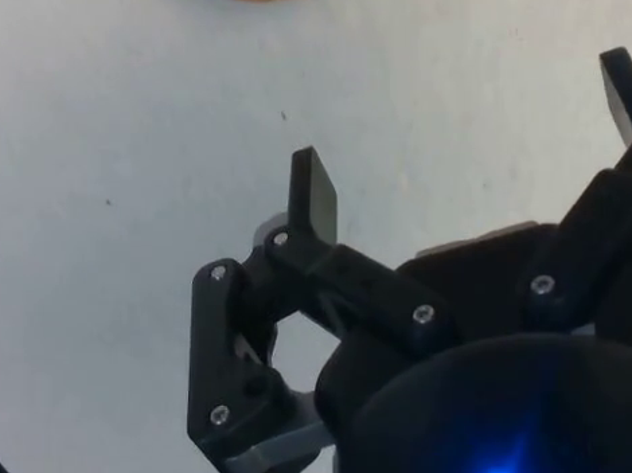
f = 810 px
<question>What is the true 3D distance from the spot at x=30, y=440 to the spot at x=417, y=199?</question>
<answer>33.4 cm</answer>
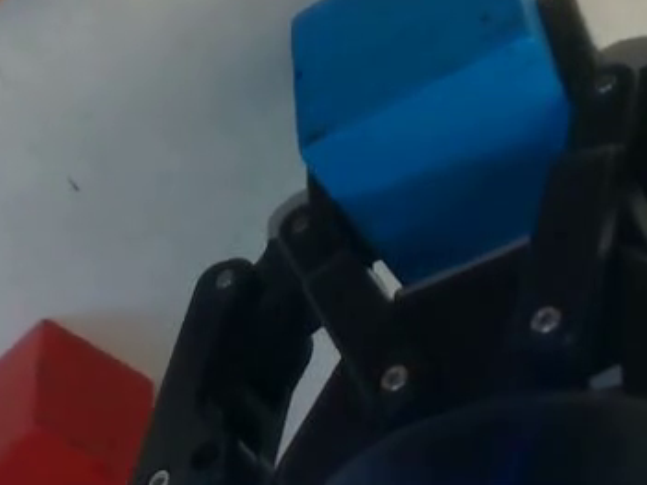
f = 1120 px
<question>What is the true 3D distance from the spot at x=596, y=19 to the spot at x=32, y=205?</question>
<answer>18.0 cm</answer>
